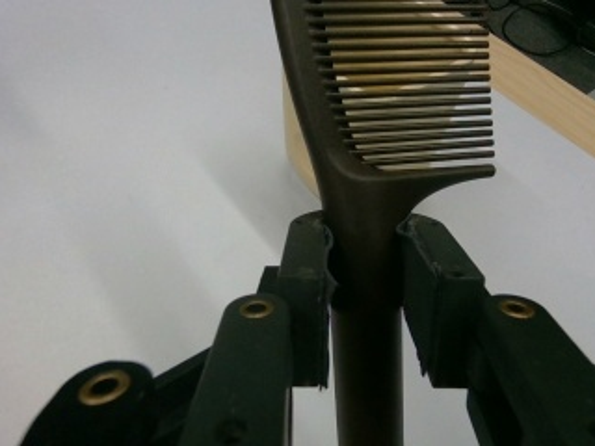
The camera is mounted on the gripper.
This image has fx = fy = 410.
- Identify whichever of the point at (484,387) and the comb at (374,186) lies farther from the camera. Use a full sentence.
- Measured from the camera, the farther of the point at (484,387) and the comb at (374,186) is the comb at (374,186).
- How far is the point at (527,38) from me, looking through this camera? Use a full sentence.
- Relative to the camera, the point at (527,38) sits at a depth of 144.6 centimetres.
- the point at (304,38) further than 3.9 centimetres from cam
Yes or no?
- Yes
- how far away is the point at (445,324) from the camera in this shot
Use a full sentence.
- The range from the camera to the point at (445,324) is 7.3 centimetres.
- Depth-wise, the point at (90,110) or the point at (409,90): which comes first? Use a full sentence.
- Depth-wise, of the point at (90,110) and the point at (409,90), the nearer is the point at (409,90).
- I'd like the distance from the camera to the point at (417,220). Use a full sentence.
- The camera sees the point at (417,220) at a depth of 9.7 centimetres.
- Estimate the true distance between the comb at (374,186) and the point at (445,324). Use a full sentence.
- The distance from the comb at (374,186) to the point at (445,324) is 3.5 centimetres.
